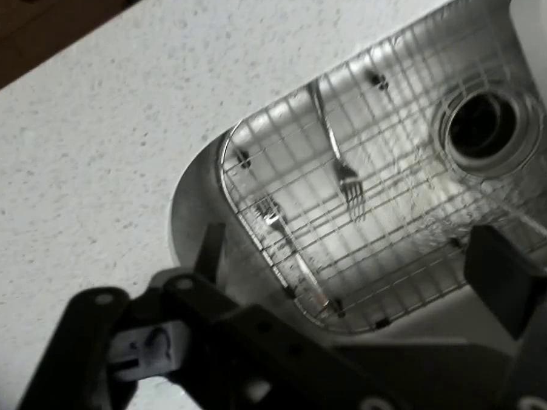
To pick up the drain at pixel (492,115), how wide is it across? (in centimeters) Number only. 14.0
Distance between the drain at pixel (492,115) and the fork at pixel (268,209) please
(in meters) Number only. 0.317
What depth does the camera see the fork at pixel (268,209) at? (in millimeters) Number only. 579
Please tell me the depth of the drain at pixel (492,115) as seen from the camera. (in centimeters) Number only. 58.1
